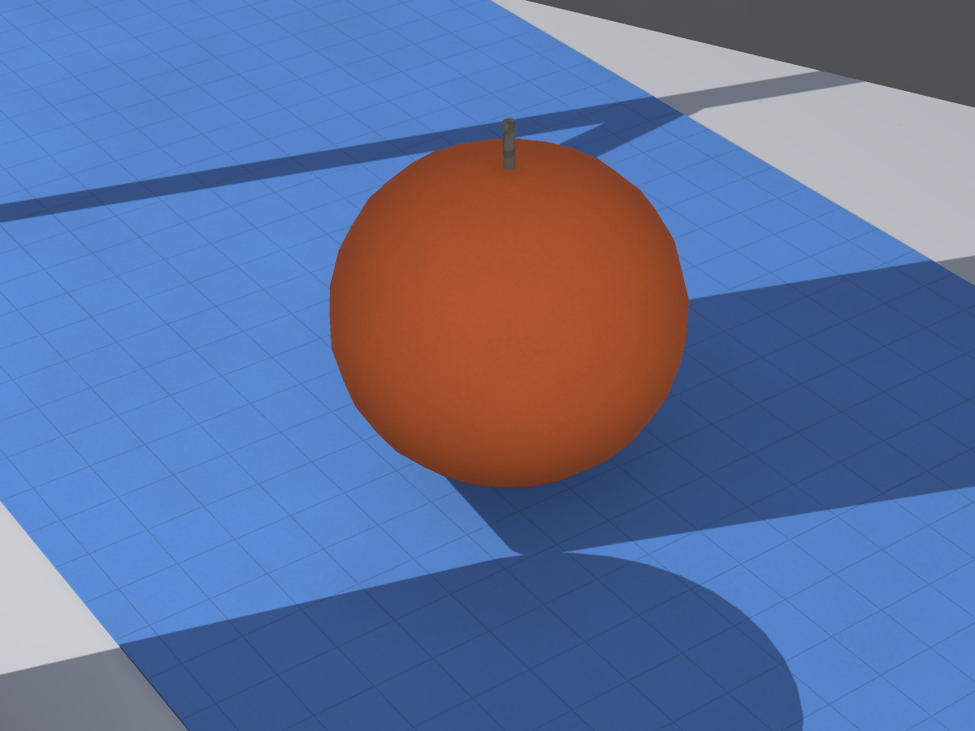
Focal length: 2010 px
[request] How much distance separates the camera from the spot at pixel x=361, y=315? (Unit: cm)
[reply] Relative to the camera, the spot at pixel x=361, y=315 sits at a depth of 39.4 cm.
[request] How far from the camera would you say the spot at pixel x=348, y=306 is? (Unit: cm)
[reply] The spot at pixel x=348, y=306 has a depth from the camera of 39.8 cm.
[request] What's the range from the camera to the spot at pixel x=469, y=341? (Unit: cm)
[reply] In this image, the depth of the spot at pixel x=469, y=341 is roughly 38.2 cm.
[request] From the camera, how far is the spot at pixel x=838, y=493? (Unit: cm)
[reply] The spot at pixel x=838, y=493 sits 42.2 cm from the camera.
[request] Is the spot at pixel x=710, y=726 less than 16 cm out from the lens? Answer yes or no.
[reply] No
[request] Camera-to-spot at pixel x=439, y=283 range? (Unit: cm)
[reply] The camera is separated from the spot at pixel x=439, y=283 by 38.4 cm.
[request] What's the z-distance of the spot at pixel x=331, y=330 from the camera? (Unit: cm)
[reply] Relative to the camera, the spot at pixel x=331, y=330 sits at a depth of 41.0 cm.
